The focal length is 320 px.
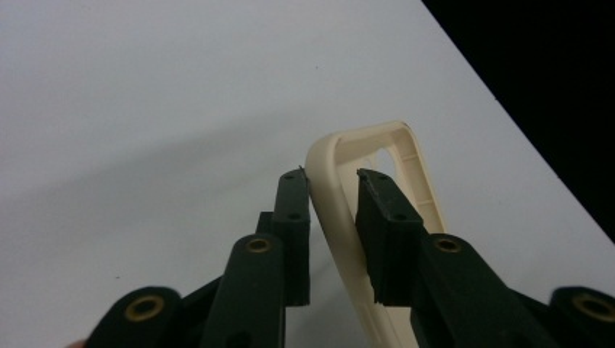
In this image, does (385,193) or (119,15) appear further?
(119,15)

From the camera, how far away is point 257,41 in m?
0.27

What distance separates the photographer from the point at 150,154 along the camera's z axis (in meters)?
0.19

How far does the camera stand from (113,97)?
0.20 meters

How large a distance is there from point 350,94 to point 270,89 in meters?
0.08

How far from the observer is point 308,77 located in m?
0.28

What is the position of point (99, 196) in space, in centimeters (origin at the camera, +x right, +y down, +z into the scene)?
(-11.4, 1.2, 17.1)

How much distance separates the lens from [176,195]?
0.622 feet

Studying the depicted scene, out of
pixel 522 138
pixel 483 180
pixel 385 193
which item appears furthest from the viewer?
pixel 522 138

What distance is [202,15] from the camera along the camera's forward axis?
25.2cm

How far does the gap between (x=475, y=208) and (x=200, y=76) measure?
0.881ft

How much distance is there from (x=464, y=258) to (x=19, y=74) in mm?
238

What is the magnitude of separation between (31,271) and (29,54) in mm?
127

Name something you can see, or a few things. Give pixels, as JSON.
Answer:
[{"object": "case", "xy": [417, 155]}]

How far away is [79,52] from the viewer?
19.7cm

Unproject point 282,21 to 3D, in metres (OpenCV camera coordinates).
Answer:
(-0.023, -0.141, 0.288)

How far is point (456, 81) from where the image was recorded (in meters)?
0.37

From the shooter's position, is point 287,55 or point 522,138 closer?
point 287,55
